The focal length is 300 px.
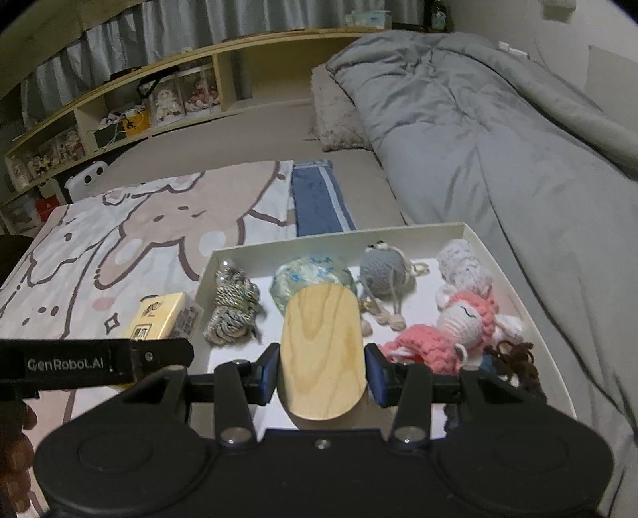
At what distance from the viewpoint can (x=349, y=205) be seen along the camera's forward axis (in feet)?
1.669

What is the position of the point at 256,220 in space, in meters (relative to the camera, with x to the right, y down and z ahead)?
(-0.110, -0.088, 0.451)

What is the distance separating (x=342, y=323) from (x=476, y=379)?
7.3 cm

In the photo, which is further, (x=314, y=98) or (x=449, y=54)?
(x=314, y=98)

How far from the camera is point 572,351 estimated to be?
0.594 feet

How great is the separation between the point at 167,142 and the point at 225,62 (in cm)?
41.8

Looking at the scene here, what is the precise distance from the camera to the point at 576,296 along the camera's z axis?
0.188m

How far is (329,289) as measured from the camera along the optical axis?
15.7 centimetres

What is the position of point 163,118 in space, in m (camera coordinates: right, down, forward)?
(-0.703, -0.682, 1.008)

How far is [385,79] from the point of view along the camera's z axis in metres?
0.584

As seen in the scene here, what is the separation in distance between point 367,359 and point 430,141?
454mm

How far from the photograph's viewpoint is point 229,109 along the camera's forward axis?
3.352ft

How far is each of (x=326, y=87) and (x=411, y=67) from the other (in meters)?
0.262

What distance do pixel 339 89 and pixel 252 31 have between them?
2.426ft

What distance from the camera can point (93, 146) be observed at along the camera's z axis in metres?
0.970

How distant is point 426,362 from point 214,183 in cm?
53.2

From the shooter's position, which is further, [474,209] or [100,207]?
[100,207]

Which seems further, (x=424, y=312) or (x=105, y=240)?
(x=105, y=240)

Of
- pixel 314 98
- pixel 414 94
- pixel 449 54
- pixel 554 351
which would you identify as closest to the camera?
pixel 554 351

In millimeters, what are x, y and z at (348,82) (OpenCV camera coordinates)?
(57, -498, 644)

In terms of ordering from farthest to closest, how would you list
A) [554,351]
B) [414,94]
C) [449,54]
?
[449,54] → [414,94] → [554,351]

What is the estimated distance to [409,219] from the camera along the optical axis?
440 millimetres

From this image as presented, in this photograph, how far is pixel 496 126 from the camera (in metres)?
0.387
